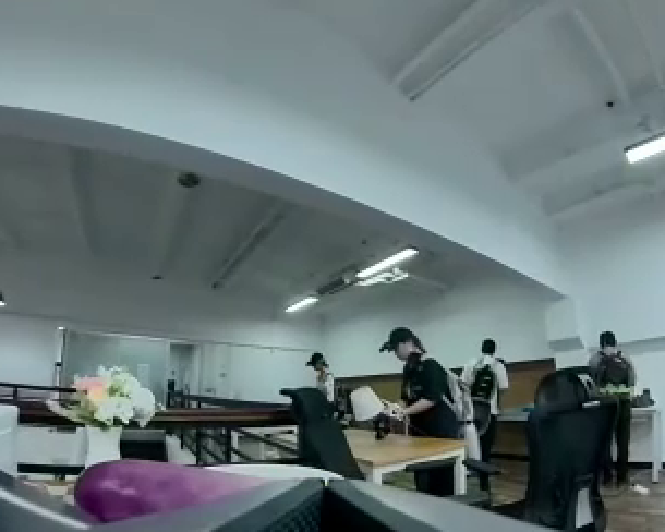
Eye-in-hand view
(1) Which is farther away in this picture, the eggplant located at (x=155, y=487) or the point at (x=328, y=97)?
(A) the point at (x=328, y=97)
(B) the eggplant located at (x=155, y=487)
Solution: A
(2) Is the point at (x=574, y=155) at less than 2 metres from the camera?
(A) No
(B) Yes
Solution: A
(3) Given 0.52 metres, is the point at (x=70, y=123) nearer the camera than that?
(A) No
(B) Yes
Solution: A
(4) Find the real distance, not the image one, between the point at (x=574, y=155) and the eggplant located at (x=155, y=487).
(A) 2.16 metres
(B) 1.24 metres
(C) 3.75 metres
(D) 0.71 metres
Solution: C
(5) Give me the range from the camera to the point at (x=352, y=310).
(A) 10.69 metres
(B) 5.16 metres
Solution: B
